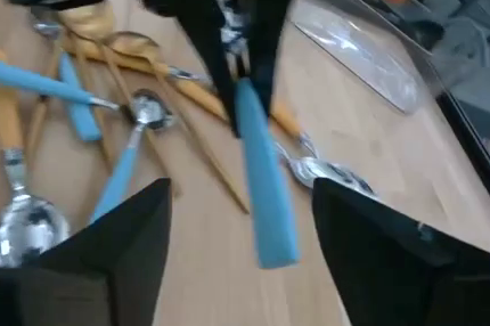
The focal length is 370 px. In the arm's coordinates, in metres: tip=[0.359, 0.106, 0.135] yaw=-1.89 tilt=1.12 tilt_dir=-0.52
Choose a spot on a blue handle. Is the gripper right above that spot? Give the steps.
Blue handle: pixel (274, 218)
Where the gripper would land: (130, 313)
Offset right in the image ≈ 0.023 m
Offset up in the image ≈ 0.006 m
Image right, in the arm's axes = (cos(yaw), sin(yaw)) = (cos(-1.89), sin(-1.89)) = (-0.314, -0.949)
Image up, in the arm's axes = (-sin(yaw), cos(yaw)) = (0.949, -0.314)
Move = offset right × image right + offset up × image up = 0.023 × (-0.314, -0.949) + 0.006 × (0.949, -0.314) = (-0.002, -0.024) m
Target = tip + move = (0.359, 0.106) + (-0.002, -0.024) = (0.357, 0.082) m
Distance to move = √((-0.002)² + (-0.024)²) = 0.024 m
Lined up (within 0.02 m)? 0.024 ≥ 0.02, so no
